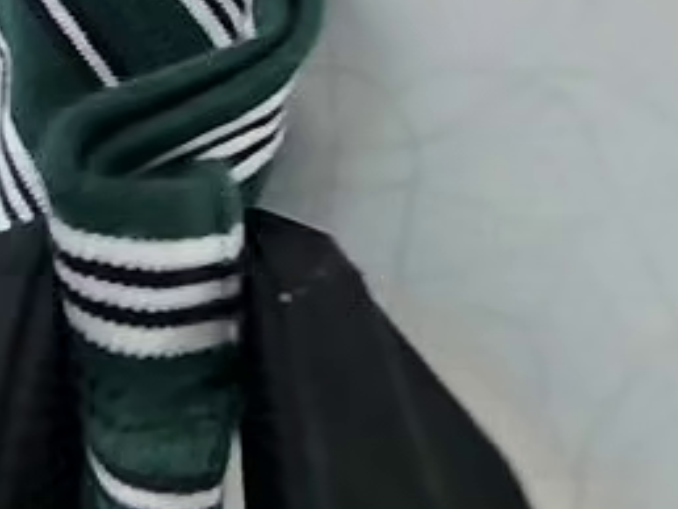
Prompt: The surface at (293, 337) — depth? [inches]
Response: ~2.7 inches

Prompt: How far does the surface at (258, 255) lie from the point of view of this shot? [inches]
Response: ~2.9 inches

Prompt: Where along the depth axis is the surface at (629, 263), counting from the camera? [inches]
Response: ~3.9 inches

